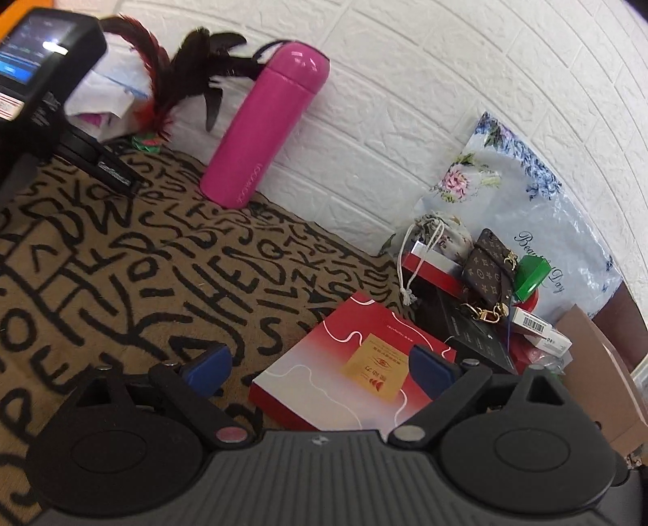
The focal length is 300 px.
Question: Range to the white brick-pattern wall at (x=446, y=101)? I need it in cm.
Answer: About 30.7 cm.

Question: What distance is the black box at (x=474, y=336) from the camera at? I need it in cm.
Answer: About 25.0 cm.

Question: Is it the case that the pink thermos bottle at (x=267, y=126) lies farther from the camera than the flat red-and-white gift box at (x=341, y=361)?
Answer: Yes.

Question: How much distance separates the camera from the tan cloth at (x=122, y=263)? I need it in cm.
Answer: About 16.7 cm.

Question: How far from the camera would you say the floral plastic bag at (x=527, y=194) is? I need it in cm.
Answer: About 33.5 cm.

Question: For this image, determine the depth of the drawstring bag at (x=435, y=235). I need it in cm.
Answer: About 31.6 cm.

